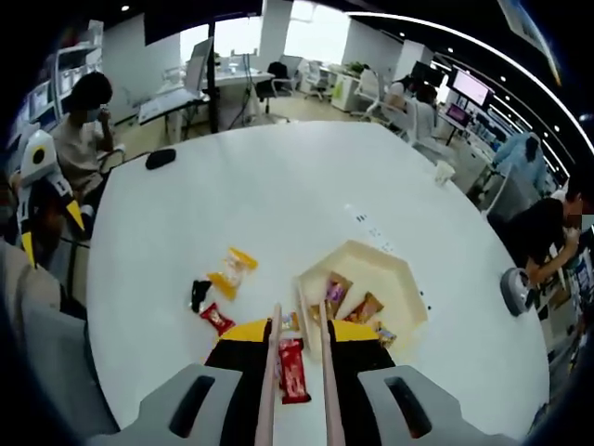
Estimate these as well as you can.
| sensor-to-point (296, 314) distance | 0.263 metres |
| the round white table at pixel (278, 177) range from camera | 0.443 metres |
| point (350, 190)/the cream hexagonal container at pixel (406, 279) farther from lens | Point (350, 190) |
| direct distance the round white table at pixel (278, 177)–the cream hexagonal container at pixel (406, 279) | 0.344 metres |
